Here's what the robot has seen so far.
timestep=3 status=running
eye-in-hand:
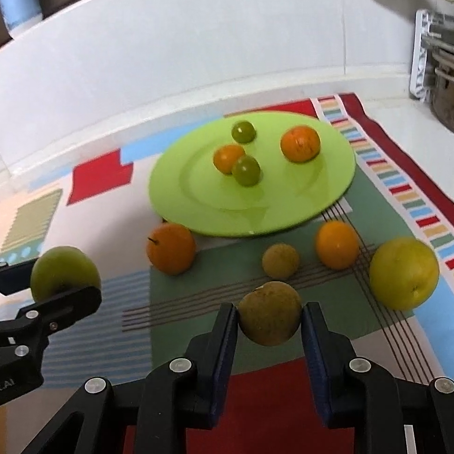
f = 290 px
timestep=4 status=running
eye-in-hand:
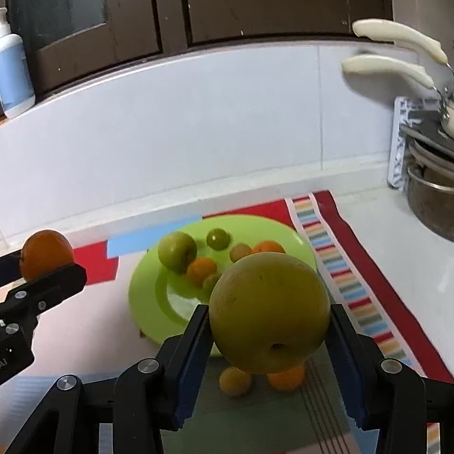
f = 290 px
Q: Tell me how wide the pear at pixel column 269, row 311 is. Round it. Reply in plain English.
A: It's about 5cm across.
